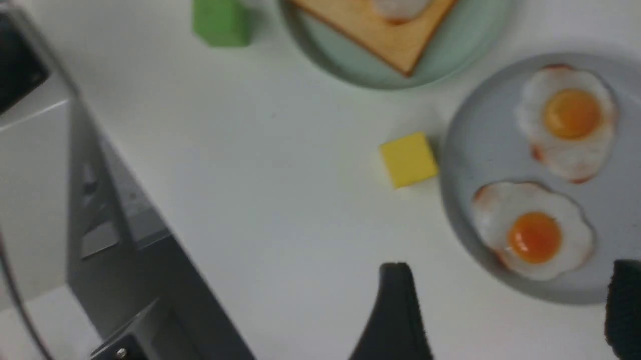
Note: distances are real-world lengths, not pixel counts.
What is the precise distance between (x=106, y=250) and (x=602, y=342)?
0.542 meters

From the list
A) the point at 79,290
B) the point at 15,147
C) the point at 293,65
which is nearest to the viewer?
the point at 293,65

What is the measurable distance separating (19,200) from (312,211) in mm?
294

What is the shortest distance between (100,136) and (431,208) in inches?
12.19

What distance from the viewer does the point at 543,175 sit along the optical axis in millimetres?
354

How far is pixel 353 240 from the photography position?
374mm

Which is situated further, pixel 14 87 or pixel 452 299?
pixel 14 87

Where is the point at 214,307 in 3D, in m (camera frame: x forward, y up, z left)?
(0.598, -0.157, 0.152)

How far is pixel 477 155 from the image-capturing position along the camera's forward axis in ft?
1.187

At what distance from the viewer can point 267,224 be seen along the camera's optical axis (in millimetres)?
384

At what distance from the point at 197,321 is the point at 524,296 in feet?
1.375

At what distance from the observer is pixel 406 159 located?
1.106 ft

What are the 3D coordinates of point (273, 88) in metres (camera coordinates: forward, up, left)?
(0.389, 0.086, 0.048)

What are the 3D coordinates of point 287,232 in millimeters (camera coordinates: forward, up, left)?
(381, -37, 36)

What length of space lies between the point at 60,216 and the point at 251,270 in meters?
0.221

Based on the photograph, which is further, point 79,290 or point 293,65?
point 79,290

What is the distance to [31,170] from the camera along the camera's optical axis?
428 mm

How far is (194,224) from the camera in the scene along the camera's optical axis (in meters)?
0.392

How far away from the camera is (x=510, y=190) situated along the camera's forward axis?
0.353m

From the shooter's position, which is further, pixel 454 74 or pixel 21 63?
pixel 21 63

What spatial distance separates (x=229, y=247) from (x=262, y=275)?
0.037 metres

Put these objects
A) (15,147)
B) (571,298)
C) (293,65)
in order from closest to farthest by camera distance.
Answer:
(571,298) < (293,65) < (15,147)

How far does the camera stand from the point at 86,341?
0.535 meters
